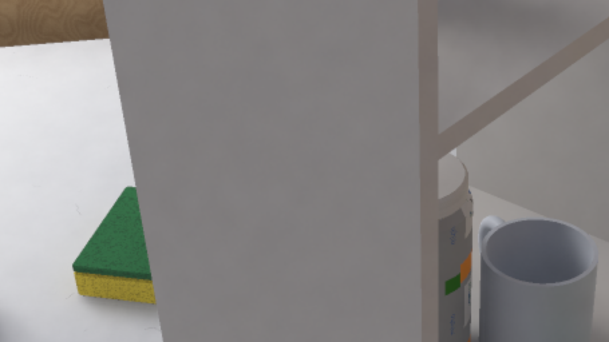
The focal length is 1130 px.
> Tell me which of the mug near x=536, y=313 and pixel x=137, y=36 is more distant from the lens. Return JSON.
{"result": "mug near x=536, y=313"}
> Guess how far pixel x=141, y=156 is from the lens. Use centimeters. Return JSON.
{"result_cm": 62.5}
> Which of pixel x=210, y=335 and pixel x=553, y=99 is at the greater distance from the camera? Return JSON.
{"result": "pixel x=553, y=99"}
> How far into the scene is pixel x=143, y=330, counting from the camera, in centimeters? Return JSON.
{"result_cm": 80.3}
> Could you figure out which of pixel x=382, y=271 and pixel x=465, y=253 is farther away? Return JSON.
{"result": "pixel x=465, y=253"}
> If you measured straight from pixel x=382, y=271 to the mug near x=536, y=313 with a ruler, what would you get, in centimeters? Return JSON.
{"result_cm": 19.8}
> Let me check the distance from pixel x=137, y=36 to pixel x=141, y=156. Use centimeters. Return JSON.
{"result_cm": 7.9}
